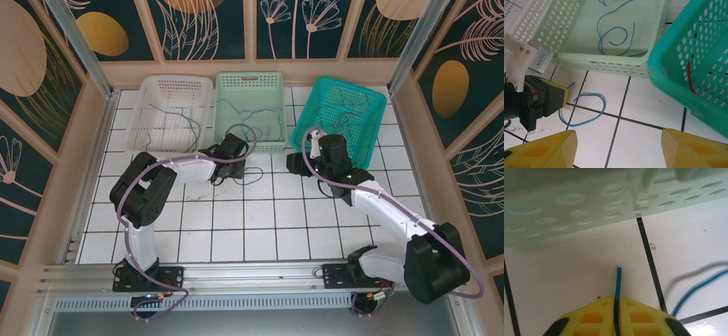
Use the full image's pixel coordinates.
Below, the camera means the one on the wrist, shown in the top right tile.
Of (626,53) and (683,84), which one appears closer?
(683,84)

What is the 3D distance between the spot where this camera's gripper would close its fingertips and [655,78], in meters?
0.066

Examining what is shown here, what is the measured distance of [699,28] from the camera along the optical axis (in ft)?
0.531

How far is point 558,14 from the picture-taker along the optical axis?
1.055 feet

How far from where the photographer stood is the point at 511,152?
0.064 m

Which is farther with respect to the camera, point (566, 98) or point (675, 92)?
point (566, 98)

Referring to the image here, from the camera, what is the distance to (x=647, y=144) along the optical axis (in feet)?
0.681

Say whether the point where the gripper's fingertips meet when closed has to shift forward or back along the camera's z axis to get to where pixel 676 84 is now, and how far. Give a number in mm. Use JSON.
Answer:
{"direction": "forward", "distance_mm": 29}

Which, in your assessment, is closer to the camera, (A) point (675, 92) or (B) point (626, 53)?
(A) point (675, 92)

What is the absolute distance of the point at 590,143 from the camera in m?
0.241

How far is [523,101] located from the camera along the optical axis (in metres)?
0.200

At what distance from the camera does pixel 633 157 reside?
20.8 centimetres

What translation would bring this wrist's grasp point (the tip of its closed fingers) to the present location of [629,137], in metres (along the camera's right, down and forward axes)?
(0.020, 0.050, 0.128)

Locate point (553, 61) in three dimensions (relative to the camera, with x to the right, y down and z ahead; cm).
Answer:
(-13.8, -5.1, 30.4)

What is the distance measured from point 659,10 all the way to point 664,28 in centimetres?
8.5

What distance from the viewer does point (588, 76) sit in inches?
11.65

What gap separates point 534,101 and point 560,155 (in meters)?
0.160

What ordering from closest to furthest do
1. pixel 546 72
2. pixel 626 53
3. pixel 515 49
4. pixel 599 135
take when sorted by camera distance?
pixel 515 49
pixel 599 135
pixel 626 53
pixel 546 72

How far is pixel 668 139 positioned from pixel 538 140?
0.241ft

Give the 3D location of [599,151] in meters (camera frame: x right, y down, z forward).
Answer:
(-0.027, 0.110, 0.231)

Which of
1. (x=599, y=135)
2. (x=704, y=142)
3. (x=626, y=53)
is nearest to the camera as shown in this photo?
(x=704, y=142)

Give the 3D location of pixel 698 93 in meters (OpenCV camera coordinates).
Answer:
(0.123, 0.012, 0.204)

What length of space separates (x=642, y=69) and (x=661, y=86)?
0.082m

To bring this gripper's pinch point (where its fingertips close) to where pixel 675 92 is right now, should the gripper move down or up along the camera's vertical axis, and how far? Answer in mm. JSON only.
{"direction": "up", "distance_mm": 28}

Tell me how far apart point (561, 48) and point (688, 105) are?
0.321 metres

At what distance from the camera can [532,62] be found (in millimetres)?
198

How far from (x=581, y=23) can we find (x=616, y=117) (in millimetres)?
272
